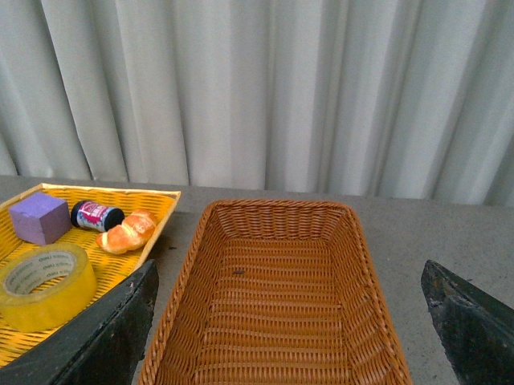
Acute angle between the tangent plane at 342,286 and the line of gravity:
28°
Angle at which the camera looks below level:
29°
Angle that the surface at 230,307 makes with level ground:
1°
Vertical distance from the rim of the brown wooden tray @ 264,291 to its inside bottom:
56 millimeters
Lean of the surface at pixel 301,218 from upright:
16°
